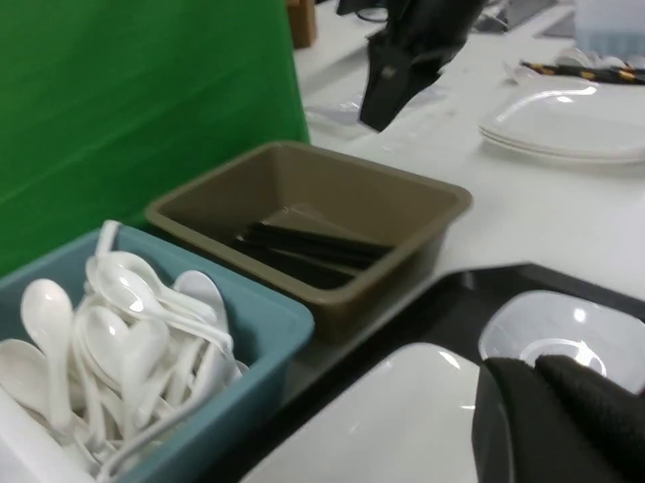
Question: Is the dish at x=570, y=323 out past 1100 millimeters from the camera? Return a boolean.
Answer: false

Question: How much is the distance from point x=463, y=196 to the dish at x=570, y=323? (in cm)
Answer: 15.9 centimeters

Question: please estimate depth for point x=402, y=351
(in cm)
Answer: 52.9 centimeters

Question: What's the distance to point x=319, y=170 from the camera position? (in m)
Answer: 0.749 meters

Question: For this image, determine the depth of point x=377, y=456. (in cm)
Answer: 46.1 centimeters

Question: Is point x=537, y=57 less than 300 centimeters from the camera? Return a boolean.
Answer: true

